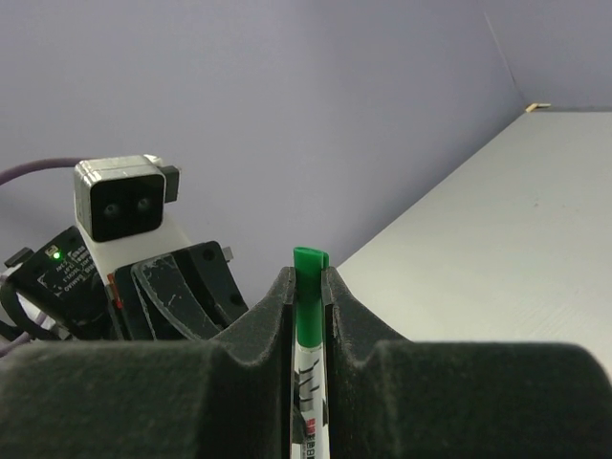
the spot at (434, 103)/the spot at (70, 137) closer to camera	The spot at (70, 137)
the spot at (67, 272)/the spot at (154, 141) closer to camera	The spot at (67, 272)
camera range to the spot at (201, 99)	62 cm
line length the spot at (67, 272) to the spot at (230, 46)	50 cm
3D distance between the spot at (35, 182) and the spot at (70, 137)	9 cm
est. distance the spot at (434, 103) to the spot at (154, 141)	53 cm
